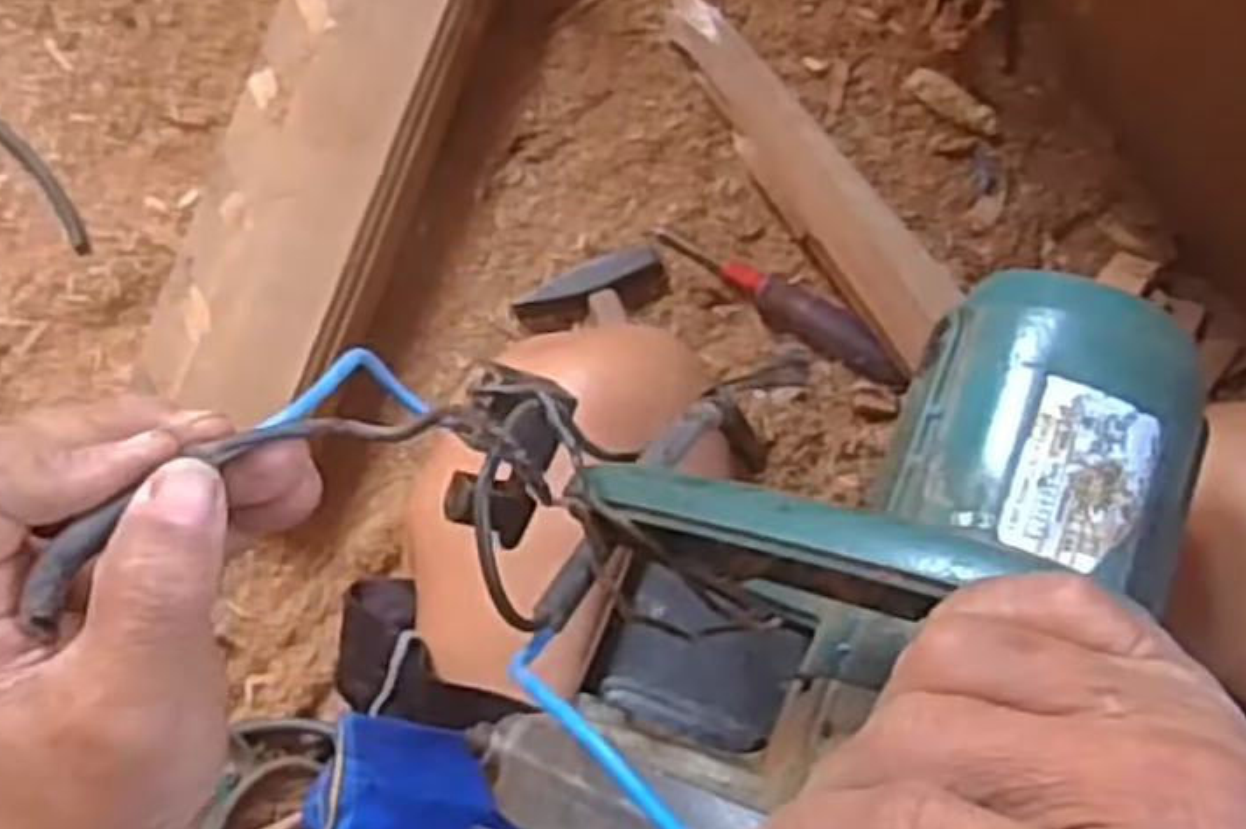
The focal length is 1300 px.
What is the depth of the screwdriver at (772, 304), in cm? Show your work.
Opposite edges: (656, 236), (908, 374)
Physical size across the line of sight: about 17.6 cm
Size in pixels = sqrt((908 - 656)^2 + (374 - 236)^2) = 287 px
Distance = focal length * physical size / size in pixels = 1300 * 17.6 / 287 = 79.7 cm
